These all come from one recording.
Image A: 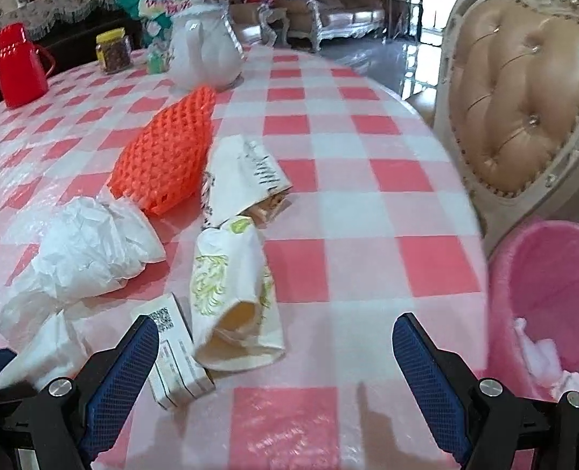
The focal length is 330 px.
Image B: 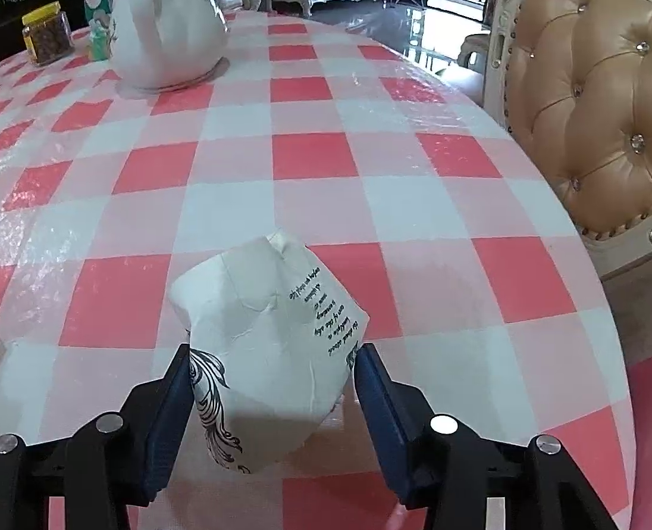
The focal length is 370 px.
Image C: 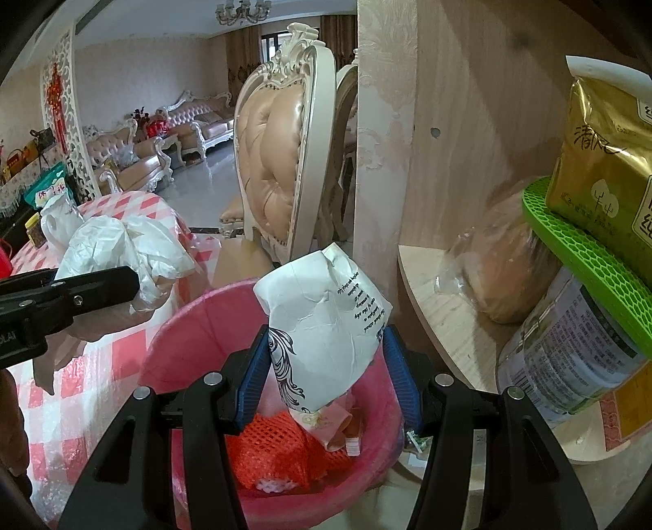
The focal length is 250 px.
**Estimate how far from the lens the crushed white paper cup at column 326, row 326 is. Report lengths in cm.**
Approx. 10.3 cm.

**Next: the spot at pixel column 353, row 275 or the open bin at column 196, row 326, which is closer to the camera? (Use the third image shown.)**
The spot at pixel column 353, row 275.

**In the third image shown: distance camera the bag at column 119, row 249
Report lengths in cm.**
Approx. 9.9 cm.

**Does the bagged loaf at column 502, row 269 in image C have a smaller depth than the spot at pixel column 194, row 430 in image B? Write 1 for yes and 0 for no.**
0

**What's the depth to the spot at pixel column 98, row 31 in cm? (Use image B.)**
Approx. 36.8 cm.

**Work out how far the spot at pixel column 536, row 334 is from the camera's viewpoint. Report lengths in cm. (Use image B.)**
Approx. 16.4 cm.

